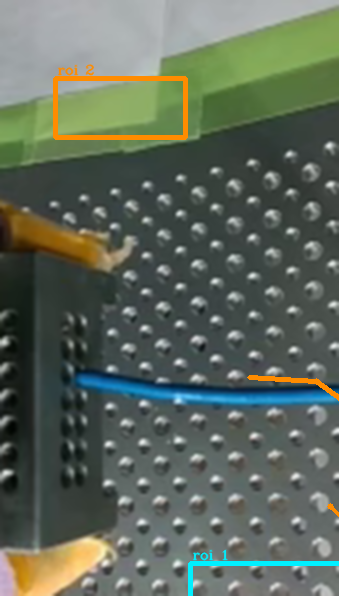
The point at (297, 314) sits 15.0 inches from the camera.
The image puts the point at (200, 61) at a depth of 17.4 inches.
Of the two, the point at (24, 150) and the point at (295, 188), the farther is the point at (24, 150).
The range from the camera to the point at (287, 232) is 15.4 inches.
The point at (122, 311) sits 16.6 inches from the camera.
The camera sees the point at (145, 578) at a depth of 14.8 inches.
